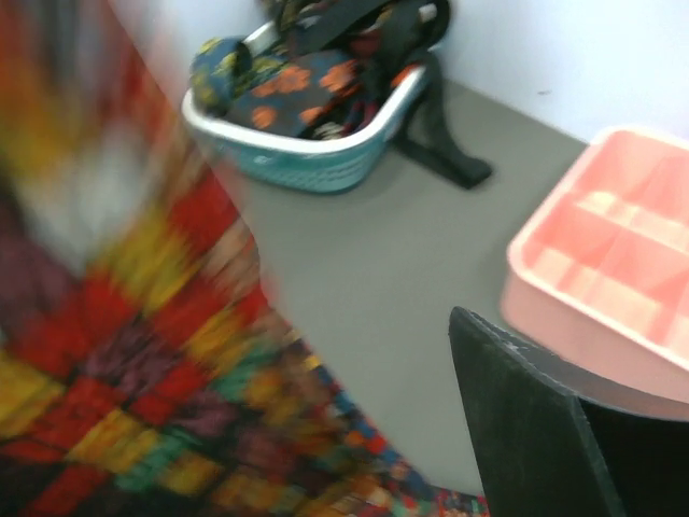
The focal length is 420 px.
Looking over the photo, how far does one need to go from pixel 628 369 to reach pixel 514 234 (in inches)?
7.13

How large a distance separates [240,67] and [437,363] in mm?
382

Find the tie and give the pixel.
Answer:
(130,357)

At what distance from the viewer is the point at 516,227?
453 mm

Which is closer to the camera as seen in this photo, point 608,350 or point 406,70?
point 608,350

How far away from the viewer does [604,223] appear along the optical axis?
14.47 inches

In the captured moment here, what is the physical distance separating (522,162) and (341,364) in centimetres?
34.1

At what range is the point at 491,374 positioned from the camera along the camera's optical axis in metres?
0.113

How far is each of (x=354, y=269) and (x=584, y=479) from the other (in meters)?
0.363

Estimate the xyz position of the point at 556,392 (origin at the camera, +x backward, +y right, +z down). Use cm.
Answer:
(-8.1, 4.1, 2.5)

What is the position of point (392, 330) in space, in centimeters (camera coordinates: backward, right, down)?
(-38.7, 4.4, 6.2)

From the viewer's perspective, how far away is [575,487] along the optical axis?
0.241 feet

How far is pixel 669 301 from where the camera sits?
36.4 cm

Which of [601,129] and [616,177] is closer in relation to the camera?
[616,177]

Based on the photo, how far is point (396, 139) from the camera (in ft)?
1.765

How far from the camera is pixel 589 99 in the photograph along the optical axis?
503 millimetres

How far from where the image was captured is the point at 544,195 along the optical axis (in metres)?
0.480

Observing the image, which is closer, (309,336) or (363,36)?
(309,336)
